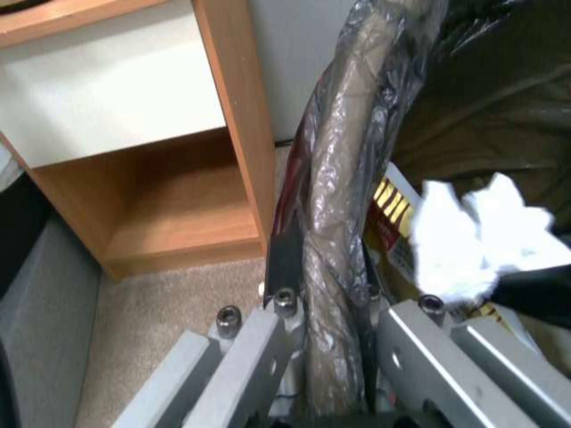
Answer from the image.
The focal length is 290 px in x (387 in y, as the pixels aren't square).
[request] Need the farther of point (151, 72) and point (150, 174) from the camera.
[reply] point (150, 174)
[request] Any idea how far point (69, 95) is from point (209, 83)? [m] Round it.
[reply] 0.20 m
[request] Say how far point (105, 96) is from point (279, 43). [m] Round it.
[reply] 0.41 m
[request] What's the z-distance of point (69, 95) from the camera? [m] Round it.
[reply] 0.40 m
